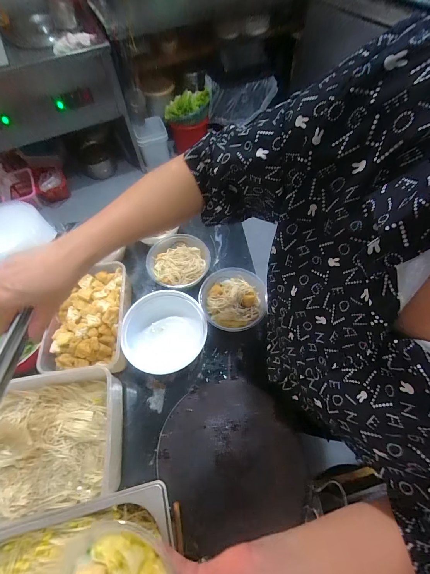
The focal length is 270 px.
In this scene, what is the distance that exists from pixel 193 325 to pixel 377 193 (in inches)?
17.27

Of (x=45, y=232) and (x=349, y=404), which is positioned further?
(x=45, y=232)

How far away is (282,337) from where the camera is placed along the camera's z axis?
1.217 feet

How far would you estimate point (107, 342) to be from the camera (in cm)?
54.6

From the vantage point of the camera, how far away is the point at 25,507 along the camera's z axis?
42.4 centimetres

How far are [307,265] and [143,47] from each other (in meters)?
1.374

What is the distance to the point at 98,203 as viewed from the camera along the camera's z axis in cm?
162.5

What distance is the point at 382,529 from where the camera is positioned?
288 mm

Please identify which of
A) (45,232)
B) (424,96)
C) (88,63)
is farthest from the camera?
(88,63)

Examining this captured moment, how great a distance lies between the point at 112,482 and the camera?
44.2 cm

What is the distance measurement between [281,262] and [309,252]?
1.48 inches

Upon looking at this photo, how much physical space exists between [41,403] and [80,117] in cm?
141.3

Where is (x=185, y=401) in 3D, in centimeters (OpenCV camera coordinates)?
(-5.5, 21.0, 49.4)

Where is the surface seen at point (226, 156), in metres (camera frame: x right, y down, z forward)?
(0.013, -0.144, 0.295)

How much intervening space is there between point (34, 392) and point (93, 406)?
0.118 meters

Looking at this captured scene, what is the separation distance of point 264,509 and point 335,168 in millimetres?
509

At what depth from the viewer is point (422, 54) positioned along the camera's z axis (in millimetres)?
180

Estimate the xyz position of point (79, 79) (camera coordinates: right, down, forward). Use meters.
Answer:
(-0.570, -0.868, 1.123)

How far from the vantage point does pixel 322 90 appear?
0.229m

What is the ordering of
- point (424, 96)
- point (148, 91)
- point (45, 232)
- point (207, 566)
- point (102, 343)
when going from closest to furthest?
point (424, 96)
point (207, 566)
point (102, 343)
point (45, 232)
point (148, 91)

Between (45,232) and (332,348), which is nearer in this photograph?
(332,348)

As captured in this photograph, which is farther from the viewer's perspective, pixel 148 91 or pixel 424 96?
pixel 148 91

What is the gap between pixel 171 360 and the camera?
519 millimetres
